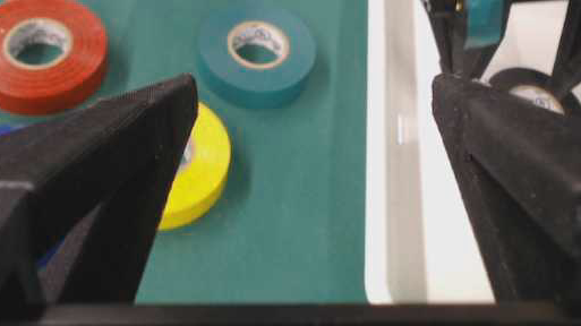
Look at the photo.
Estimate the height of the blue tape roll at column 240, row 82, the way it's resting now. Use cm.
1.8 cm
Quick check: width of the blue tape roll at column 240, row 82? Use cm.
6.8 cm
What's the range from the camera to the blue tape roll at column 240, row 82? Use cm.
41.8 cm
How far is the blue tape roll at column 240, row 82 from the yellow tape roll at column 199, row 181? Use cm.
6.9 cm
